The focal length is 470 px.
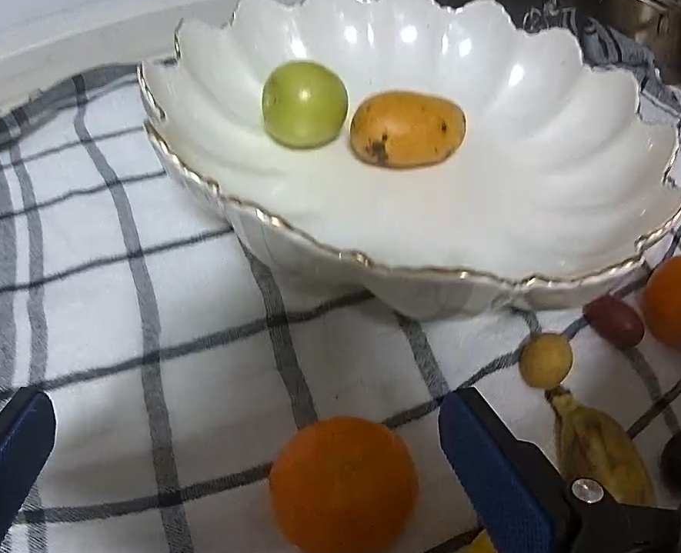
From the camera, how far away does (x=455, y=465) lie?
0.346ft

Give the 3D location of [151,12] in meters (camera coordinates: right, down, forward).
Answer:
(-0.156, -0.233, 0.342)

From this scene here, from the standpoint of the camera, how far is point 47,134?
28.3 centimetres

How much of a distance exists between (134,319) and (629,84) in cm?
30.7

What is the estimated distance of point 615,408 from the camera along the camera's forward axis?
0.179m

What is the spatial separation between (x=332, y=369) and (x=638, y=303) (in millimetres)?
168

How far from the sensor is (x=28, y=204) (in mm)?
235

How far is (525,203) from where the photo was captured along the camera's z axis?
251 mm

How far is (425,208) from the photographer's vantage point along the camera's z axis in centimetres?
24.1

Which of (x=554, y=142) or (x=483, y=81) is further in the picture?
(x=483, y=81)

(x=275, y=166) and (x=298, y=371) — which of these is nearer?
(x=298, y=371)

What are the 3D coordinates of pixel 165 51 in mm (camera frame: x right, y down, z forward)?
(-152, -204, 371)

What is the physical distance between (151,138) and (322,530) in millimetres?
146

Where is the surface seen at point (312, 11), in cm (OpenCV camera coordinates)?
(-1.3, -18.8, 29.9)

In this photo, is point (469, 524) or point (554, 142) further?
point (554, 142)

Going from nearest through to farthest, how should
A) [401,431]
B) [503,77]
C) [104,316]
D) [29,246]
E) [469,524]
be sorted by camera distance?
[469,524]
[401,431]
[104,316]
[29,246]
[503,77]

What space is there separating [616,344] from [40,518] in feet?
0.829

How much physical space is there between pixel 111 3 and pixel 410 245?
335mm

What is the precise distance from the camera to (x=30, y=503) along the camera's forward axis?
0.132 metres

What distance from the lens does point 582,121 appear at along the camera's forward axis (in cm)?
26.7

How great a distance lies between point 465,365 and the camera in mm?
189

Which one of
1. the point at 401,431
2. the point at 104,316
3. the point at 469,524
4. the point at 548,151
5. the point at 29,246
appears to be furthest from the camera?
the point at 548,151

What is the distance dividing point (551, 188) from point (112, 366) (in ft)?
0.818
